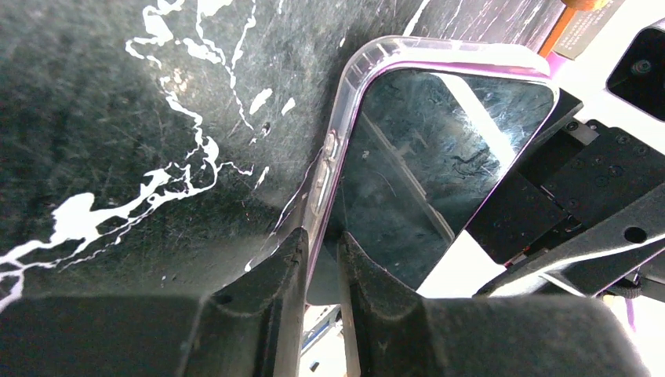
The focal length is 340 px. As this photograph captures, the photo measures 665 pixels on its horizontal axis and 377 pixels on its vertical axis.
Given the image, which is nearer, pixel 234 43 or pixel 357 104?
pixel 234 43

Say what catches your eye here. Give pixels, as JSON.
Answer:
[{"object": "clear phone case", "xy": [343, 118]}]

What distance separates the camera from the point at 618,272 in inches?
6.77

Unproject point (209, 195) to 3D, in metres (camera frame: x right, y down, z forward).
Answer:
(-0.030, 0.001, 0.087)

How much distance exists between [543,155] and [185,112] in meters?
0.211

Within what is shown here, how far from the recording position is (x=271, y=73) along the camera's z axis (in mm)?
77

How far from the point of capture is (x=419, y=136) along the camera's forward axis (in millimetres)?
112

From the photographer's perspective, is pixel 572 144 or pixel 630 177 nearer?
pixel 630 177

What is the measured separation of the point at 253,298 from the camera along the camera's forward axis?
72 millimetres

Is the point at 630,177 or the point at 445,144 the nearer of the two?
the point at 445,144

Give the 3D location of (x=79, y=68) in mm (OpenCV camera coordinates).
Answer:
(-34, -17, 46)

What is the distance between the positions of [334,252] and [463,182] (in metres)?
0.061

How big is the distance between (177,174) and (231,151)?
0.048 feet

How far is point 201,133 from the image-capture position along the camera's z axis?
0.235 feet

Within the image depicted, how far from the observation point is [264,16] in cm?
6.5

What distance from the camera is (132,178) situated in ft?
0.212

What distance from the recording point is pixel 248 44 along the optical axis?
0.066 metres

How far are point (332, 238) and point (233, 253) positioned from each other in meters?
0.042
